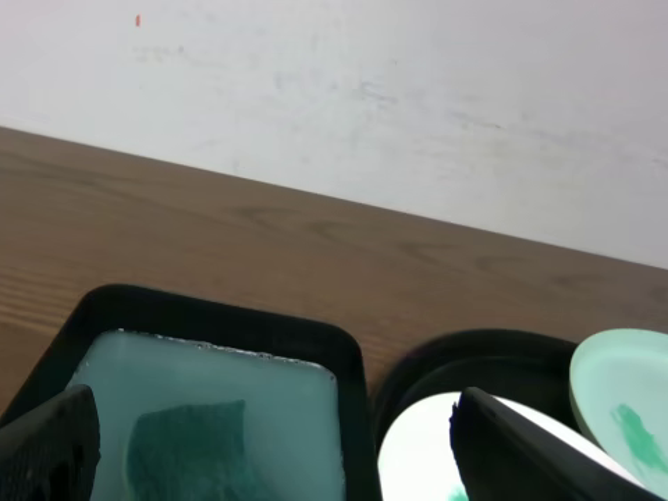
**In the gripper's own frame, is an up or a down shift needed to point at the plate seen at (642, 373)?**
In the gripper's own frame, the vertical direction toward the plate seen at (642, 373) is down.

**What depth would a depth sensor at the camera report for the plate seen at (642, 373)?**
The depth at the plate seen at (642, 373) is 38.2 centimeters.

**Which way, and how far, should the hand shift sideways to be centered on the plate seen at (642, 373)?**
For the fingers to line up with the plate seen at (642, 373), the hand should shift 31.3 centimeters to the right.

